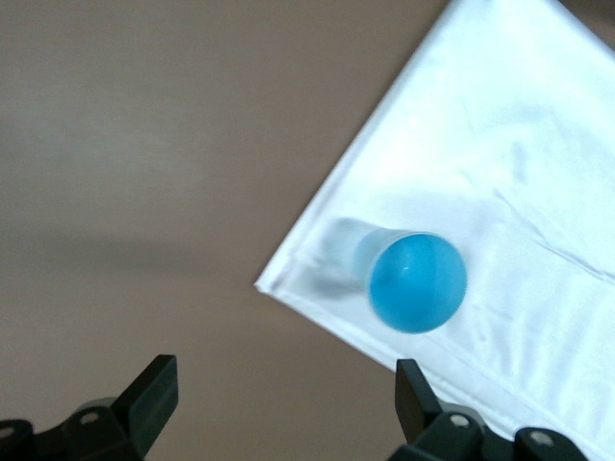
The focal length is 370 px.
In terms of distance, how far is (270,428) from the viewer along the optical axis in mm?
311

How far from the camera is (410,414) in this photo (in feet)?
0.416

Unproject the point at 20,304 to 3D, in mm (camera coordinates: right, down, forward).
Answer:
(-211, 51, 269)

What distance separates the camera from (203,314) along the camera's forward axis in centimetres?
29.1

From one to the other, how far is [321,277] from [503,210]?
172 millimetres

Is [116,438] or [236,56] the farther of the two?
[236,56]

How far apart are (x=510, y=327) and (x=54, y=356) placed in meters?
0.382

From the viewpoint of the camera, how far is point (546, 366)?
13.84 inches

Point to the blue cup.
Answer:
(418,282)

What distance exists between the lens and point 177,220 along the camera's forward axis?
28.2 centimetres

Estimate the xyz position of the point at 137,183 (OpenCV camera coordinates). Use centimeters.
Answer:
(-12.8, -3.8, 27.6)

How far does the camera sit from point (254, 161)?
0.289 meters

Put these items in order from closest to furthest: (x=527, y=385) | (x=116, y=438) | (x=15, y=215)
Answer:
1. (x=116, y=438)
2. (x=15, y=215)
3. (x=527, y=385)

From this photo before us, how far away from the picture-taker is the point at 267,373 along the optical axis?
0.306m

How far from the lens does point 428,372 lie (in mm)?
324

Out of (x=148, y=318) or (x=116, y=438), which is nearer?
(x=116, y=438)

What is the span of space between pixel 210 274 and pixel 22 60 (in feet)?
0.649

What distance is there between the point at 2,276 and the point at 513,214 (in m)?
0.410
